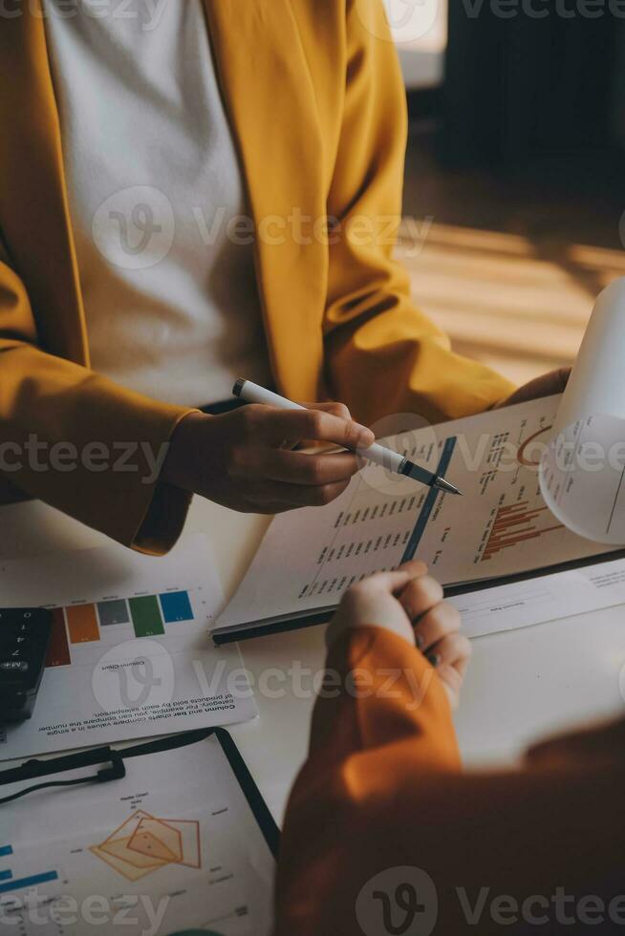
The distance from the camera to the white pen seen at (x=368, y=454) comes out to 804 millimeters.
The white pen seen at (x=368, y=454) and the spot at pixel (x=583, y=527) sit about 122 millimeters from each other.
The spot at pixel (x=262, y=274) sits 1002 millimeters from the camera.
